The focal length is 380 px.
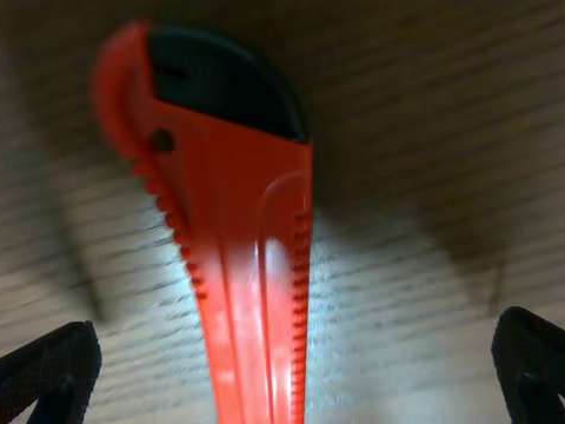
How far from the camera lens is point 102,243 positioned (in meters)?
0.095

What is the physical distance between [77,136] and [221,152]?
0.036 m

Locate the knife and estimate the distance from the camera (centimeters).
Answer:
(238, 236), 7.8 centimeters

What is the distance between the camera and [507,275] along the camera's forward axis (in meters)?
0.099

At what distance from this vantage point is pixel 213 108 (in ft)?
0.222

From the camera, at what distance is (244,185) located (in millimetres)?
73

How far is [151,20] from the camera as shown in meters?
0.073

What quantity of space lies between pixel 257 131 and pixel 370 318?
64mm

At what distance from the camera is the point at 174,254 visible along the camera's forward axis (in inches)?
3.78

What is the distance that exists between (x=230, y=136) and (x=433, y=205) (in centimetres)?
5.2

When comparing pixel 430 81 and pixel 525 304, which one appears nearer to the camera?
pixel 430 81

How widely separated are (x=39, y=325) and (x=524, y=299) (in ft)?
0.438

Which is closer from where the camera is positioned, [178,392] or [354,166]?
[354,166]

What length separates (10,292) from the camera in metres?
0.101

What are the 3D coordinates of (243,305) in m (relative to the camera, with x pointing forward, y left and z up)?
(0.087, 0.009, -0.021)

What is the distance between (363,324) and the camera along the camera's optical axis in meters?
0.106

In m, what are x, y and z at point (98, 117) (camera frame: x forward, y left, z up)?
(0.081, 0.039, 0.020)
